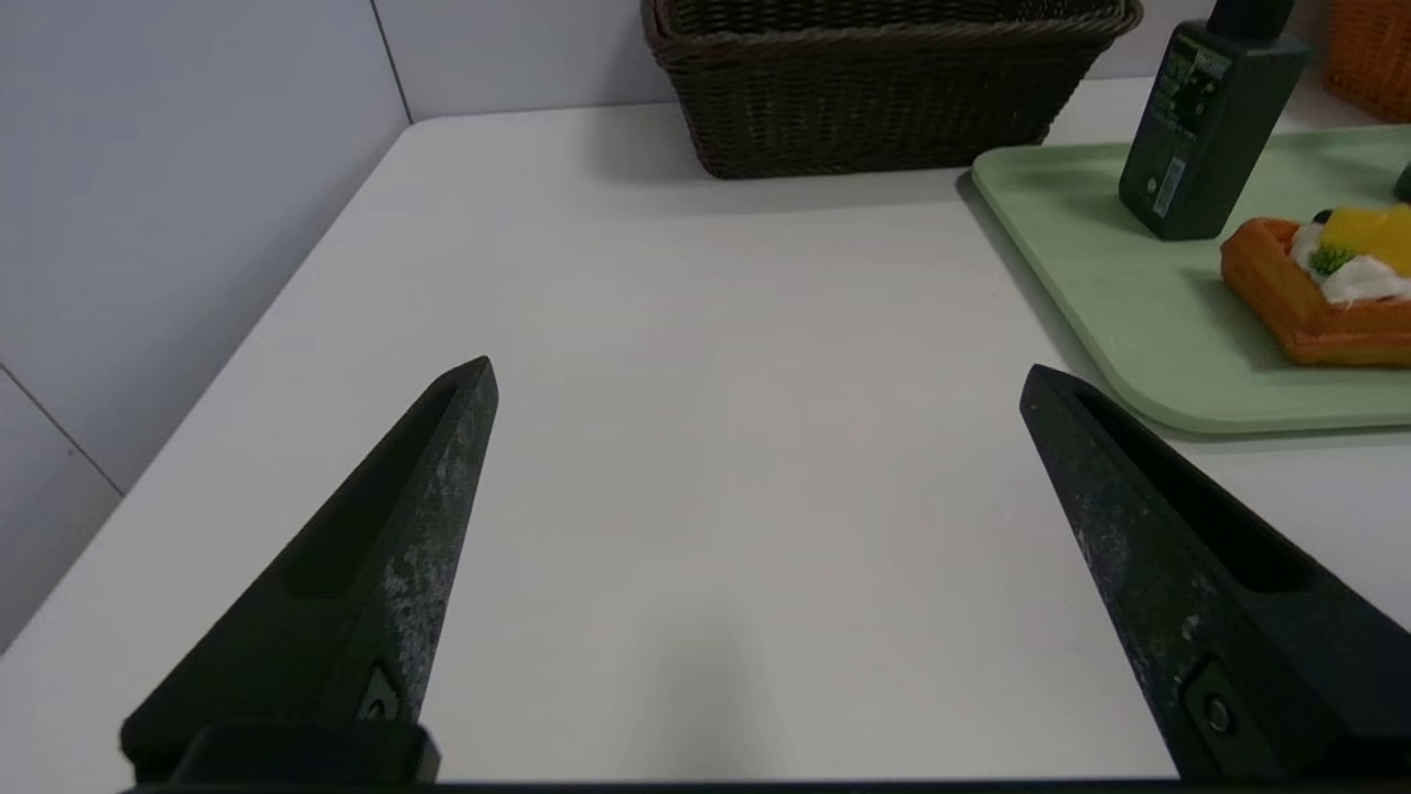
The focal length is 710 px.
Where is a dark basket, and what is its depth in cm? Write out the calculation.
Location: (830, 86)
Edges: (675, 88), (1074, 88)
Size in the image = 1074 - 675 = 399 px
Physical size ~ 24.6 cm
Distance from the camera = focal length * physical size / size in the image = 710 * 24.6 / 399 = 43.8 cm
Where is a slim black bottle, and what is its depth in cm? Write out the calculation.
Location: (1231, 64)
Edges: (1155, 84), (1267, 139)
Size in the image = sqrt((1267 - 1155)**2 + (139 - 84)**2) = 125 px
Physical size ~ 6.4 cm
Distance from the camera = focal length * physical size / size in the image = 710 * 6.4 / 125 = 36.4 cm
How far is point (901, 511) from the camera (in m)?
0.271
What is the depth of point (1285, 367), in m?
0.315
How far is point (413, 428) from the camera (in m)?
0.101
